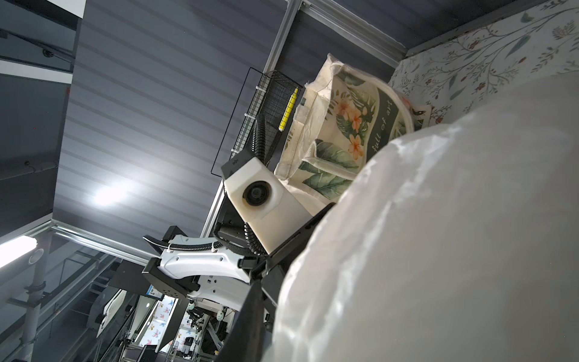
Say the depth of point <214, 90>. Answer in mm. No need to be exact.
About 680 millimetres.
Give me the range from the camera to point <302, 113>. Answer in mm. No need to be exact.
About 515 millimetres.
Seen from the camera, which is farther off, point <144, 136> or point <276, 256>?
Point <144, 136>.
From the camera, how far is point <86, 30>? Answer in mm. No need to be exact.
About 618 millimetres.
